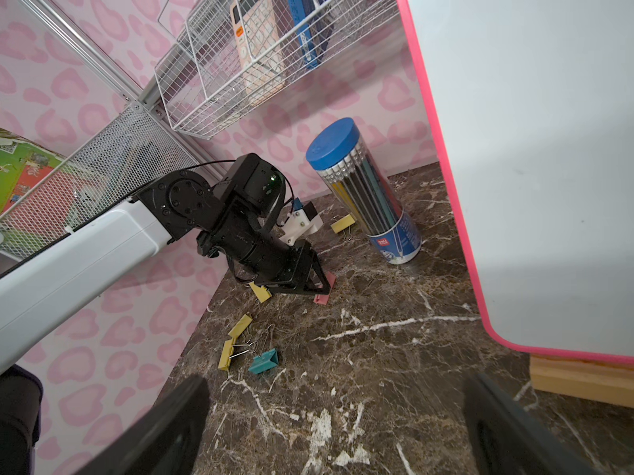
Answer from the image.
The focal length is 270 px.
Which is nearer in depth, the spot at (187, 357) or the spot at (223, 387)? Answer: spot at (223, 387)
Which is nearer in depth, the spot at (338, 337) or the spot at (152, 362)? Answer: spot at (338, 337)
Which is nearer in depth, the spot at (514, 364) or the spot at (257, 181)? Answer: spot at (514, 364)
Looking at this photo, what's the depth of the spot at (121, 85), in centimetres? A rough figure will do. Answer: 65
